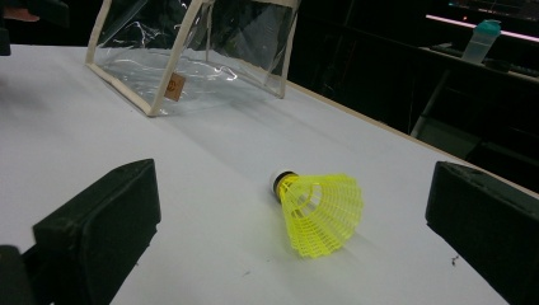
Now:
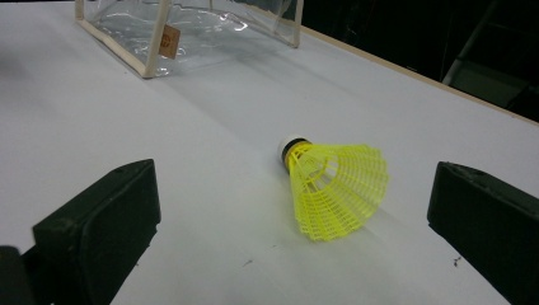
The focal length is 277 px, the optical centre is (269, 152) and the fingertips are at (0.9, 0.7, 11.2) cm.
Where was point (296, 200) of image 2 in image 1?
[287, 221]
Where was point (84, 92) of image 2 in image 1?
[94, 125]
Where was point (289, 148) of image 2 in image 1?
[279, 179]
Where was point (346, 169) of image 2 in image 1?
[328, 198]
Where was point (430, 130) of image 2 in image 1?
[399, 172]
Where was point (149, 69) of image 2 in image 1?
[154, 108]
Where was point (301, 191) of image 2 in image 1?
[291, 215]
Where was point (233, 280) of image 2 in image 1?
[233, 288]
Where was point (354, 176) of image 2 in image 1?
[334, 203]
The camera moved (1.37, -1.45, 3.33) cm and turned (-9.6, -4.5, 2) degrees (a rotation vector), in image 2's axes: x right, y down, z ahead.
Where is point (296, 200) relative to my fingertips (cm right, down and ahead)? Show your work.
Match in image 1: (287, 221)
Lens distortion: small
Corrected for the turn = (287, 221) rotated by (9.6, 4.5, -2) degrees = (310, 173)
Disparity in y = 173 - 200 = -27 px
Pixels from centre = 173 - 152 = 21 px
Depth = (focal length * move down - pixels from centre * move ahead) / disparity = (277 * (-1.45) - 21 * 3.33) / (-27) = (-401.65 - 69.93) / (-27) = -471.58 / (-27) = 17.5 cm
Right of the camera = (x - centre x) * depth / focal length = (296 - 269) * 17.5 / 277 = 1.7 cm
Down from the camera = (y - centre y) * depth / focal length = (200 - 152) * 17.5 / 277 = 3.0 cm
From the fingertips = (right, down, depth) - fingertips = (1.7, 3.0, 17.5) - (0.9, 0.7, 11.2) = (0.8, 2.3, 6.3) cm
Between the fingers? no
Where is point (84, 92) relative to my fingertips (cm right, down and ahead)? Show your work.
Match in image 1: (94, 125)
Lens distortion: small
Corrected for the turn = (94, 125) rotated by (9.6, 4.5, -2) degrees = (117, 85)
Disparity in x = 117 - 84 = 33 px
Pixels from centre = 117 - 269 = -152 px
Depth = (focal length * move right - pixels from centre * move ahead) / disparity = (277 * 1.37 - (-152) * 3.33) / 33 = (379.49 - (-506.16)) / 33 = 885.65 / 33 = 26.8 cm
Right of the camera = (x - centre x) * depth / focal length = (84 - 269) * 26.8 / 277 = -17.9 cm
Down from the camera = (y - centre y) * depth / focal length = (92 - 152) * 26.8 / 277 = -5.8 cm
From the fingertips = (right, down, depth) - fingertips = (-17.9, -5.8, 26.8) - (0.9, 0.7, 11.2) = (-18.8, -6.5, 15.6) cm
Between the fingers? no
